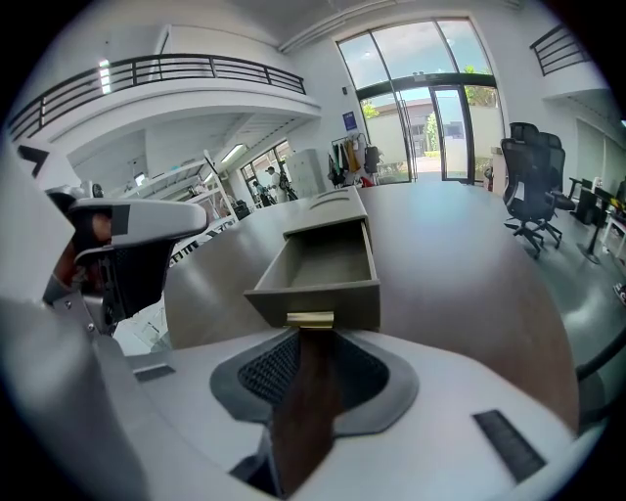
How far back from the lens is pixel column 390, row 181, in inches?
149.9 in
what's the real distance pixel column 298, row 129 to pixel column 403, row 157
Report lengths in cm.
319.6 cm
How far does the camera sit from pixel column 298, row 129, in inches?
148.7 in
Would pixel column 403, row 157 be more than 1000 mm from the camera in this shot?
yes
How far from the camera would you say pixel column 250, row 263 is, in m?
0.306 m
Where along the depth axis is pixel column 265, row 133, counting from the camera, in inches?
152.9 in
